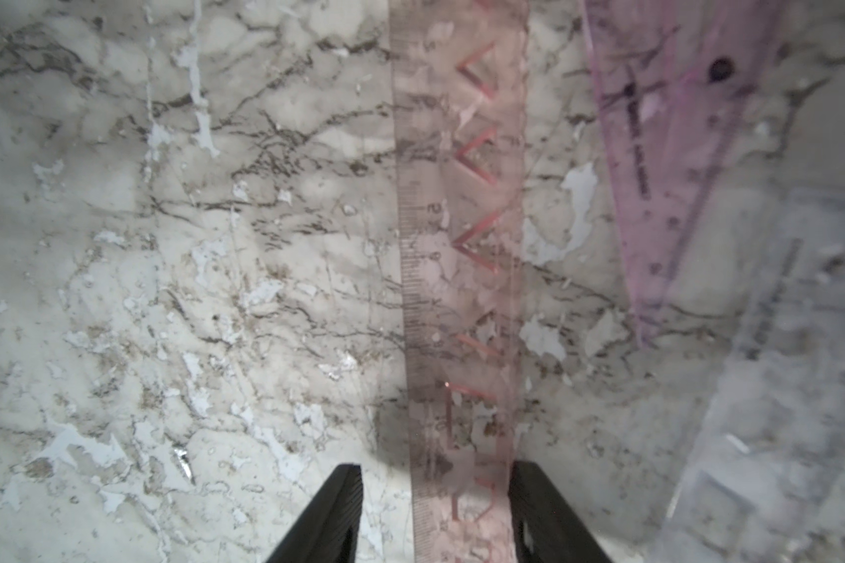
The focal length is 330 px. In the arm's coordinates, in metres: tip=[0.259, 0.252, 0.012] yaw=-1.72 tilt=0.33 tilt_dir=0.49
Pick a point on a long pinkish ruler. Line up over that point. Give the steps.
Long pinkish ruler: at (459, 257)
Spot straight below the gripper: (434, 467)
Error right in the image ≈ 0.006 m
Error up in the image ≈ 0.061 m
Image right, in the arm's axes = (cos(yaw), sin(yaw)) = (cos(-1.72), sin(-1.72)) = (-0.149, -0.989)
Image up, in the arm's axes = (-sin(yaw), cos(yaw)) = (0.989, -0.149)
Move = error right × image right + error up × image up = 0.006 × (-0.149, -0.989) + 0.061 × (0.989, -0.149) = (0.059, -0.015) m
New position = tip + move = (0.259, 0.252) + (0.059, -0.015) = (0.318, 0.237) m
Length of the move = √(0.059² + (-0.015)²) = 0.061 m
Already lined up (within 0.02 m)? 0.061 ≥ 0.02, so no
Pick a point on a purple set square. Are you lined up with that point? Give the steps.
Purple set square: at (670, 155)
Spot straight below the gripper: (434, 467)
Error right in the image ≈ 0.052 m
Error up in the image ≈ 0.083 m
Image right, in the arm's axes = (cos(yaw), sin(yaw)) = (cos(-1.72), sin(-1.72)) = (-0.149, -0.989)
Image up, in the arm's axes = (-sin(yaw), cos(yaw)) = (0.989, -0.149)
Move = error right × image right + error up × image up = 0.052 × (-0.149, -0.989) + 0.083 × (0.989, -0.149) = (0.074, -0.064) m
New position = tip + move = (0.259, 0.252) + (0.074, -0.064) = (0.333, 0.188) m
Length of the move = √(0.074² + (-0.064)²) = 0.098 m
Lined up (within 0.02 m)? 0.098 ≥ 0.02, so no
